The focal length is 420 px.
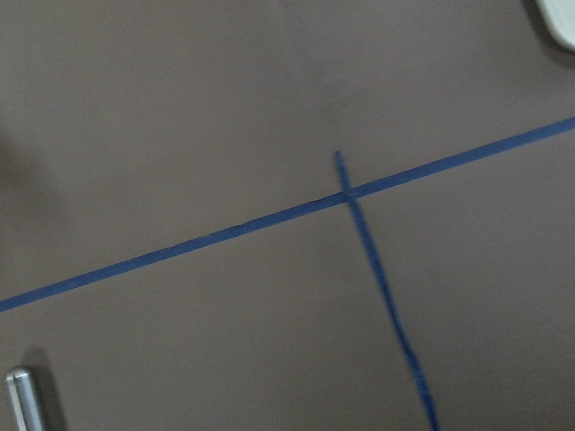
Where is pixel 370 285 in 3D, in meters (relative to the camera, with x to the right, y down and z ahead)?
(0.070, 0.057, 0.351)

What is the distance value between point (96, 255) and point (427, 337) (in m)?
0.292

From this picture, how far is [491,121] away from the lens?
1.146 feet

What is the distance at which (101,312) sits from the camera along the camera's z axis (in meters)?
0.365

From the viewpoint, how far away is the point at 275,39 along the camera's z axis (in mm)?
365

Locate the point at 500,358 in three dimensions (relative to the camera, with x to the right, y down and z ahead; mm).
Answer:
(175, 116, 342)

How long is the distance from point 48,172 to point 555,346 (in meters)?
0.458

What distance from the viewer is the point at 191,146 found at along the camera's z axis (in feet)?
1.199

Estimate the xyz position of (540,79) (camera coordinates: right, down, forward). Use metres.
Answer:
(0.211, -0.116, 0.348)

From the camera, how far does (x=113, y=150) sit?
0.370 m

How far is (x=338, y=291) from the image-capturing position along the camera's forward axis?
0.353 meters

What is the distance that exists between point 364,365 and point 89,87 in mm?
342

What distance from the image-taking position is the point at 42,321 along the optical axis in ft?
1.209

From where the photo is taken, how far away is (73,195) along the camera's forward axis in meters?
0.371

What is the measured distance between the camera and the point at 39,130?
1.232 feet

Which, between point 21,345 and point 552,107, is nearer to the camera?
point 552,107

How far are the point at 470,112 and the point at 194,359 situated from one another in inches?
12.36

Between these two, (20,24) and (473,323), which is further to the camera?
(20,24)

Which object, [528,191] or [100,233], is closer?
[528,191]

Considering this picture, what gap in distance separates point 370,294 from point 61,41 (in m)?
0.356

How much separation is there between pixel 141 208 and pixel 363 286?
203 millimetres
